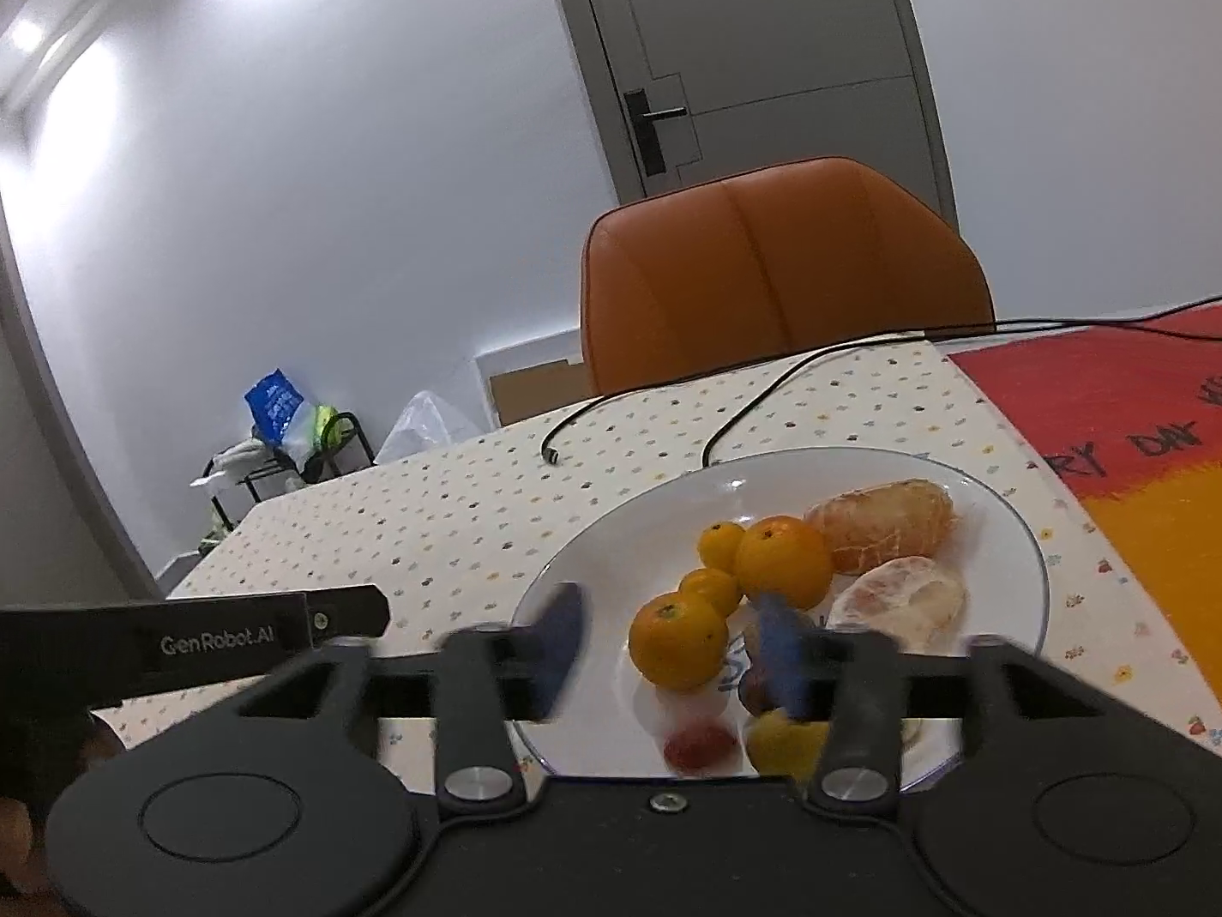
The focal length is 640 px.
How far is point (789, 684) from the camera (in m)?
0.093
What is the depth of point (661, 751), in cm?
21.4
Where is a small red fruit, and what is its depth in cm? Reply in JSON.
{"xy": [698, 745], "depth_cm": 20.5}
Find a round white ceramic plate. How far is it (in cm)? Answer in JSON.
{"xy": [1007, 533], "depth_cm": 22.2}
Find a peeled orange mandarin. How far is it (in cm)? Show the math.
Location: (887, 524)
Edges: (872, 487), (890, 560)
Apparent span = √((890 − 872)² + (560 − 487)²) = 75 px
Actual span ≈ 3.2 cm
Depth = focal length × actual span ÷ apparent span = 640 × 3.2 ÷ 75 = 27.3 cm
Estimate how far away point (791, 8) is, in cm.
136.3
